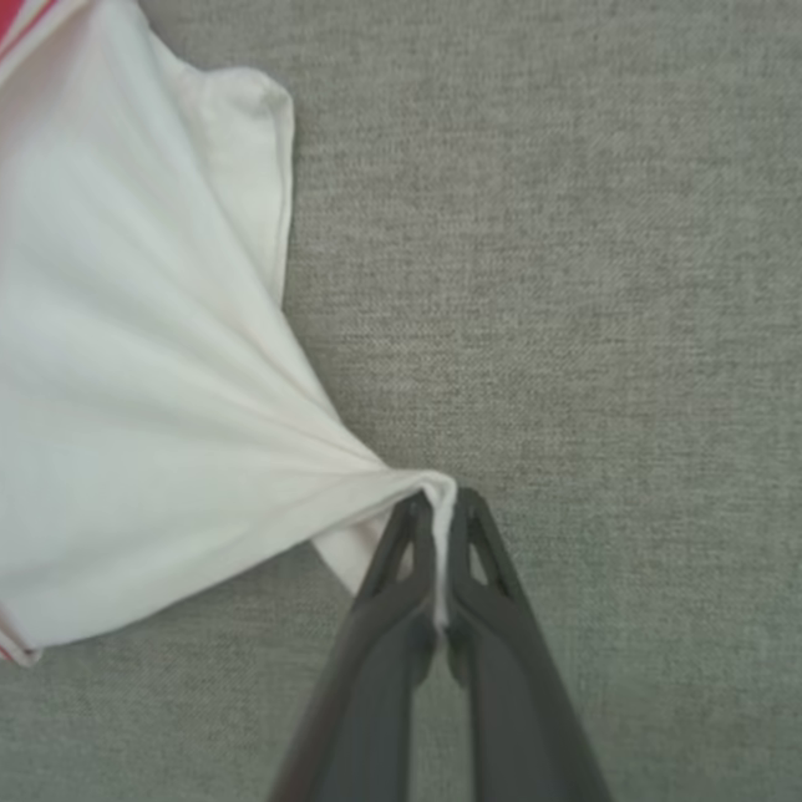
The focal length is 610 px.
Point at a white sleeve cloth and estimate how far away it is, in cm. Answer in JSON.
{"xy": [148, 456], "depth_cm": 12.3}
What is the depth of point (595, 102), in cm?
11.9
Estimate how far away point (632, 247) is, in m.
0.12
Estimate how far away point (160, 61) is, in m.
0.12
